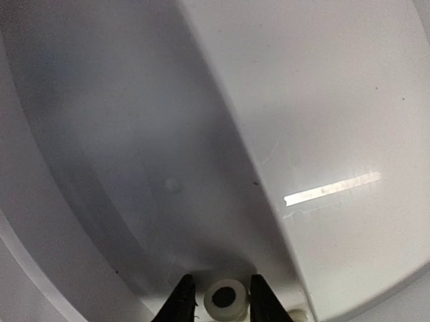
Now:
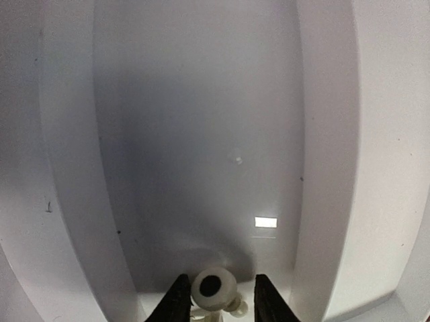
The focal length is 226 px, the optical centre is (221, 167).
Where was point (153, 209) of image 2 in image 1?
[131, 249]
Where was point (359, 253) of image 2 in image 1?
[373, 232]
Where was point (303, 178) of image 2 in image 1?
[256, 182]
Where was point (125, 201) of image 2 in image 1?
[109, 248]
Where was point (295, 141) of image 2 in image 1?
[228, 148]
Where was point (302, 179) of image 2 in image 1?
[254, 184]
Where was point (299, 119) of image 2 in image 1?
[222, 124]
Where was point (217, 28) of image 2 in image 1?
[105, 77]
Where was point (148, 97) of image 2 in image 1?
[84, 163]
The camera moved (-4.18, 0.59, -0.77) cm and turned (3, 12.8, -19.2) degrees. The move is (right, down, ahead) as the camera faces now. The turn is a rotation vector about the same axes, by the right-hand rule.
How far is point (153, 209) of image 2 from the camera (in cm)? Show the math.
Match in image 1: (131, 249)
Lens distortion: too large to triangulate
Estimated depth ≈ 8.3 cm
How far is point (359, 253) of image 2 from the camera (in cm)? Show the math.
Match in image 1: (373, 232)
Lens distortion: too large to triangulate
Estimated depth ≈ 10.5 cm
